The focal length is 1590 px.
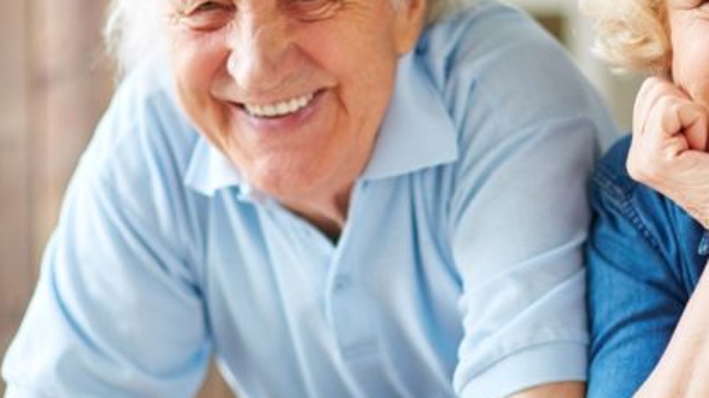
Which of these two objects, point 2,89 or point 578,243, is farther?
point 2,89

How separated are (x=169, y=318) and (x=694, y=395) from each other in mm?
718

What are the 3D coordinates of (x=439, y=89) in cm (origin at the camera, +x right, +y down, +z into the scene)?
(10, -12, 182)

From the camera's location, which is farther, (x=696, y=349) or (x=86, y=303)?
(x=86, y=303)

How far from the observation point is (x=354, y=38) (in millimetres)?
1725

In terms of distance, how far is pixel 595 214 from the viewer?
1.65 metres

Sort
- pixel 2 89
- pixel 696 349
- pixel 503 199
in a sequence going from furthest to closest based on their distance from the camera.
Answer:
pixel 2 89 → pixel 503 199 → pixel 696 349

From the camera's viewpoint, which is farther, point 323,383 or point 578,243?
point 323,383

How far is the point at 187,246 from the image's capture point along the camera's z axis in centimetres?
187

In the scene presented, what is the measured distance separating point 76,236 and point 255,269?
215 millimetres

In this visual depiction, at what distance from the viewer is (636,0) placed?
5.03 ft

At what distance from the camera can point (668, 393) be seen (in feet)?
4.53

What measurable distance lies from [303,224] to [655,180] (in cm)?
50

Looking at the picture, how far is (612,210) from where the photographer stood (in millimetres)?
1615

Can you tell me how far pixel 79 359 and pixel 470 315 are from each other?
18.8 inches

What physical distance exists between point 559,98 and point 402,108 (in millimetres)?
176

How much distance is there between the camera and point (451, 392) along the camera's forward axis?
187 cm

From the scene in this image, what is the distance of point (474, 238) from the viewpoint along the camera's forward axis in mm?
1689

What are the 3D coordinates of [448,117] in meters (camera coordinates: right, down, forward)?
(0.11, -0.09, 1.78)

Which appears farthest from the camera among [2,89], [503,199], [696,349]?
[2,89]

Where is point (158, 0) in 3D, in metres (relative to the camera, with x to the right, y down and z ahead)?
(-0.21, -0.22, 1.76)

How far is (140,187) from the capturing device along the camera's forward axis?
187 cm

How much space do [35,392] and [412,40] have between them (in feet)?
1.93
